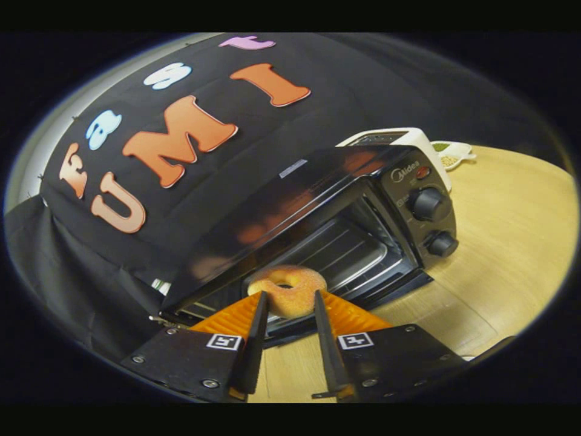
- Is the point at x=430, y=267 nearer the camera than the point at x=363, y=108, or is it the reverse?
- the point at x=430, y=267
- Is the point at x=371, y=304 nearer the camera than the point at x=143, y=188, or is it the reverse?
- the point at x=371, y=304
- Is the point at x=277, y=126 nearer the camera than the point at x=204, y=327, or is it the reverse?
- the point at x=204, y=327
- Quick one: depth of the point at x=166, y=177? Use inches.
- about 26.5 inches
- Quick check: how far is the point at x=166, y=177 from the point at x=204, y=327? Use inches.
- about 31.0 inches
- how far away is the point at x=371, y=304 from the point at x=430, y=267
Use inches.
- about 3.3 inches
